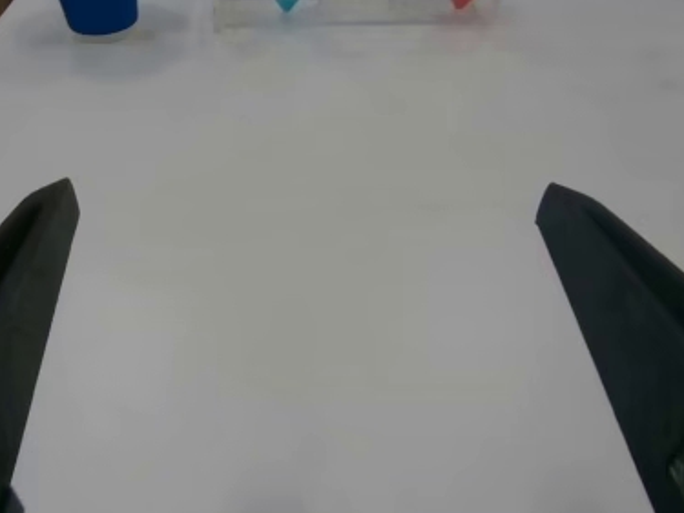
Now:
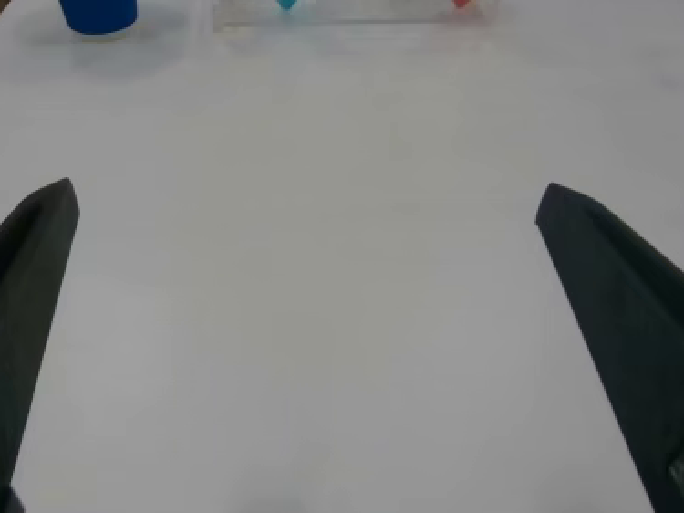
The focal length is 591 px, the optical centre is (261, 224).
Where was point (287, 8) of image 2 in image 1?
[287, 9]
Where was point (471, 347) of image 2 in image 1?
[471, 347]
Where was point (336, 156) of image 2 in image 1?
[336, 156]
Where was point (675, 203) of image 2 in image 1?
[674, 204]
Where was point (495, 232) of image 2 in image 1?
[494, 233]
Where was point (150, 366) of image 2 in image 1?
[150, 365]
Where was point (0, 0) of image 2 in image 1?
[0, 2]
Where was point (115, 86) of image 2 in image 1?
[116, 87]
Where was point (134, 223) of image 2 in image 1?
[134, 224]
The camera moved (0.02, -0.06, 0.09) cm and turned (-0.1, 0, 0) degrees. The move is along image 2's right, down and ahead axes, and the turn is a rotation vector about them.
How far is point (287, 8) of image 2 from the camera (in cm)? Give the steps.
Same point in image 1: (287, 9)
Lens distortion: small
With the camera's turn undone = (287, 9) rotated by (0.1, 0, 0) degrees = (287, 8)
Shift in x = 287 - 287 = 0 px, too small to triangulate
Depth ≈ 49.4 cm
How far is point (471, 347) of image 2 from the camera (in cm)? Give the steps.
Same point in image 1: (471, 347)
Lens distortion: small
With the camera's turn undone = (471, 347) rotated by (0.1, 0, 0) degrees = (471, 346)
Shift in y = 346 - 347 = -1 px, too small to triangulate
Depth ≈ 26.5 cm
